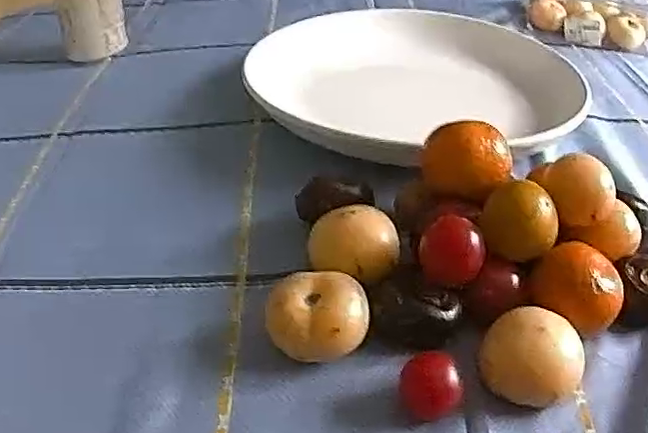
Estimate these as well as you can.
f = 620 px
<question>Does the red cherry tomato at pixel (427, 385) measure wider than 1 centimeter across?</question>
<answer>yes</answer>
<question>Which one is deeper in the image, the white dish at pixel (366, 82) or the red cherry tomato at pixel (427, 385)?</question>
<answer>the white dish</answer>
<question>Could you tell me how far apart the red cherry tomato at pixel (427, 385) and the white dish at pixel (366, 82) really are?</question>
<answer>30.1 centimeters</answer>
